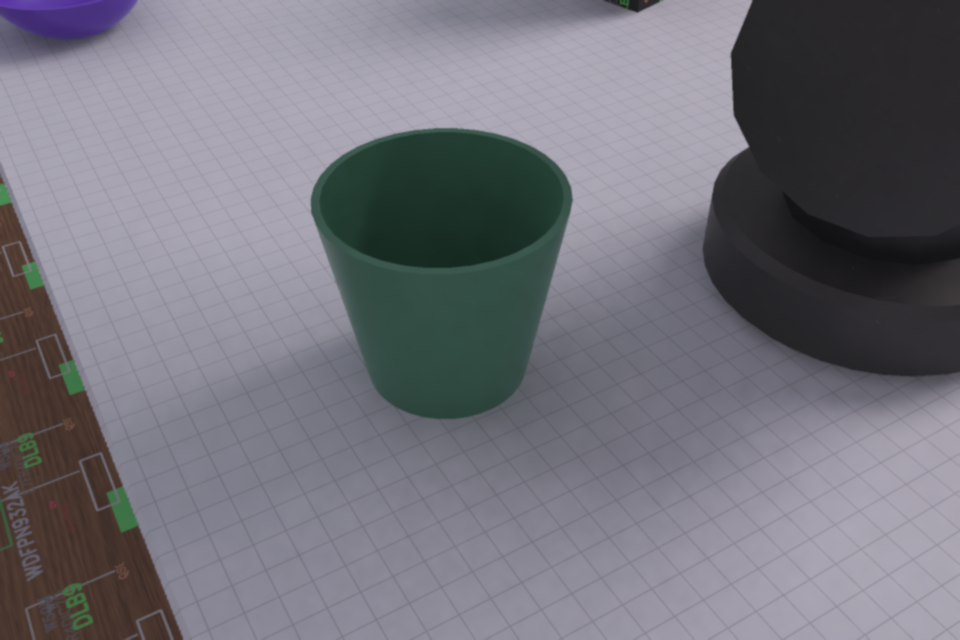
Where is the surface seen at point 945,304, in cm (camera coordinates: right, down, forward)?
(16.7, -0.6, 34.8)

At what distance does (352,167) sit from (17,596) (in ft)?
3.630

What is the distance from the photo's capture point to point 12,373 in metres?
1.532

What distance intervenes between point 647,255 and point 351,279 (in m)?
0.165

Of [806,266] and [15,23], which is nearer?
[806,266]

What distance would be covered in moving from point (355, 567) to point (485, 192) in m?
0.146

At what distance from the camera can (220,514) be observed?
321 mm

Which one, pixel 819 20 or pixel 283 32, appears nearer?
pixel 819 20

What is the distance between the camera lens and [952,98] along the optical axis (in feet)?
0.985

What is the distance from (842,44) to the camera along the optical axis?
1.031ft

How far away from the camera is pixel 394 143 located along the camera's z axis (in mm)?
355

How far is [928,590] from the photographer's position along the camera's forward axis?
0.299 meters

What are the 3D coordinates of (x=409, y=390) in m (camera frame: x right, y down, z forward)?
(-0.025, 0.025, 0.344)

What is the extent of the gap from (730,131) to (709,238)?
12.6 cm

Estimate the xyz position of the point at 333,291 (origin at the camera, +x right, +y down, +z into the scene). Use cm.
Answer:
(-6.2, -1.2, 41.0)

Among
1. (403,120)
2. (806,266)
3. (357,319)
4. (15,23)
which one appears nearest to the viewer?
(357,319)

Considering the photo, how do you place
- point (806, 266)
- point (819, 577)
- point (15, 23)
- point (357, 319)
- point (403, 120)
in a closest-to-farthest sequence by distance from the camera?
point (819, 577) → point (357, 319) → point (806, 266) → point (403, 120) → point (15, 23)

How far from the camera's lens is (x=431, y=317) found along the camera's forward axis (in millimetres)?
309

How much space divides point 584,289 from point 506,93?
6.95 inches

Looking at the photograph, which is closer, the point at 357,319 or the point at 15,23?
the point at 357,319

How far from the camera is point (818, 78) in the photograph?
32.6 centimetres

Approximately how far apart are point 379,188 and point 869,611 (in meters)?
0.217

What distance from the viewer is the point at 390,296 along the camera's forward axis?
1.003 feet
